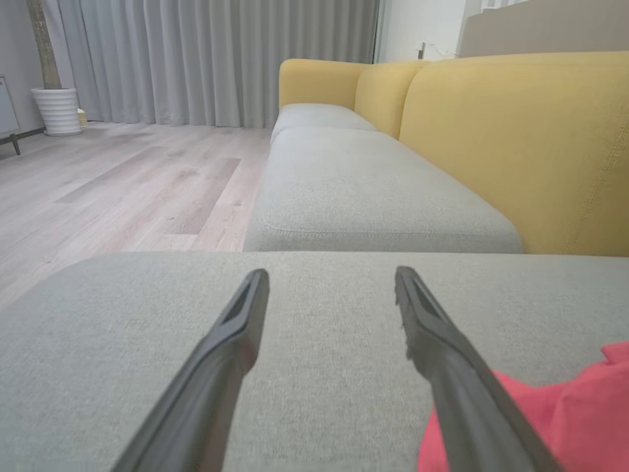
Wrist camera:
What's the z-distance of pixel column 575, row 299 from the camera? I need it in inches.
13.3 in.
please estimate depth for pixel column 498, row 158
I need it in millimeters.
785 mm.
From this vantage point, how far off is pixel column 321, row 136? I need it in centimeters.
123.0 cm.
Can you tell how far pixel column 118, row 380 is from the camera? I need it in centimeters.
23.9 cm.
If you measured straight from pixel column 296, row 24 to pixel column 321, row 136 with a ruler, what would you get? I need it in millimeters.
2670 mm.
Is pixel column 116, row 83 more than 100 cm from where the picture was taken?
Yep.
